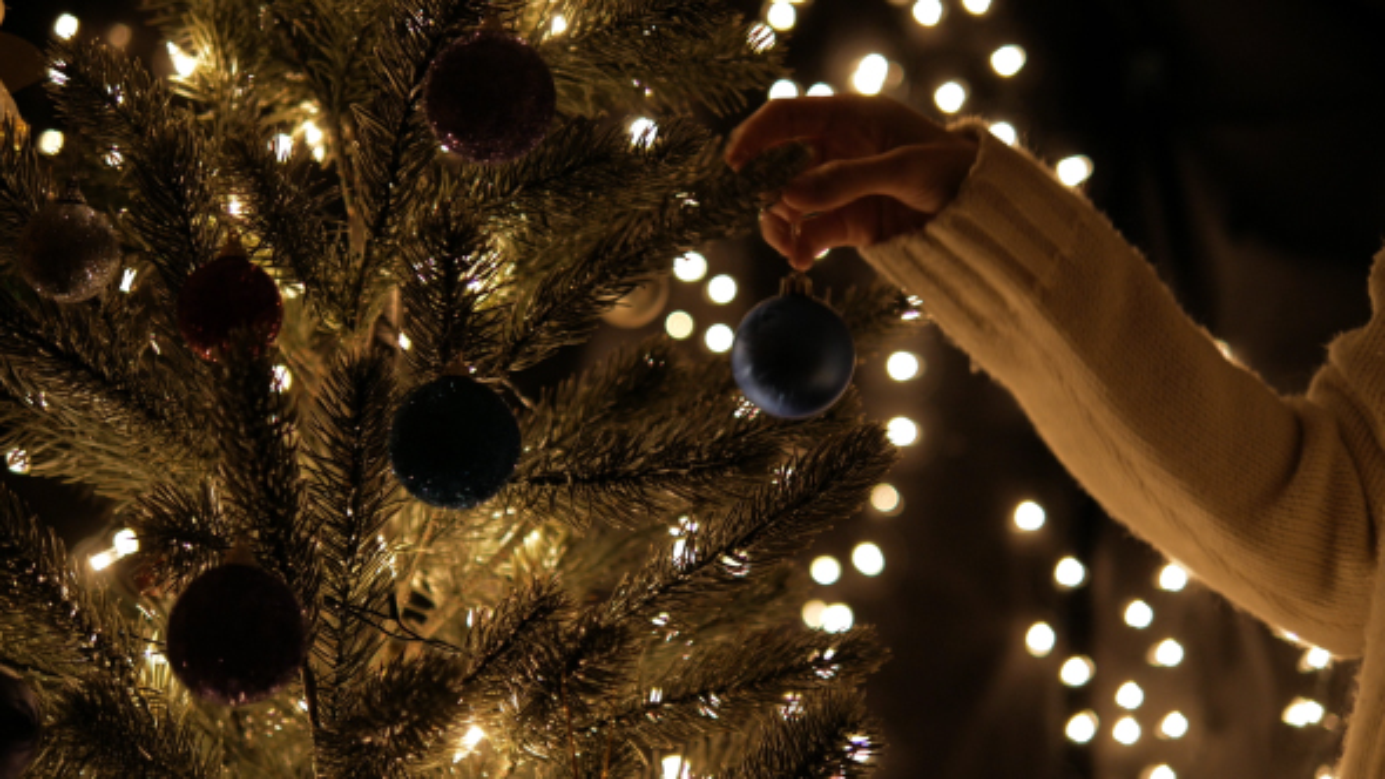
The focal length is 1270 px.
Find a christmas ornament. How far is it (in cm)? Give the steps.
Location: (792, 355)
Endpoints: (792, 278), (794, 418)
Size in the image = √((794 - 792)² + (418 - 278)²) = 140 px
Actual size ≈ 7.6 cm
Depth = focal length · actual size / size in the image = 1270 · 7.6 / 140 = 68.9 cm
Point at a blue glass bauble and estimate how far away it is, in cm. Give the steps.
Location: (454, 442)
Endpoints: (447, 507), (461, 376)
Size in the image = √((461 - 447)² + (507 - 376)²) = 132 px
Actual size ≈ 6.3 cm
Depth = focal length · actual size / size in the image = 1270 · 6.3 / 132 = 60.6 cm
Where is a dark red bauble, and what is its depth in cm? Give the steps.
Location: (235, 634)
Endpoints: (205, 698), (266, 571)
Size in the image = √((266 - 205)² + (698 - 571)²) = 141 px
Actual size ≈ 6.0 cm
Depth = focal length · actual size / size in the image = 1270 · 6.0 / 141 = 54.0 cm
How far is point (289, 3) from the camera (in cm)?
77.3
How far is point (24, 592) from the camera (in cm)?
59.3
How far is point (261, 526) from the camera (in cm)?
57.6
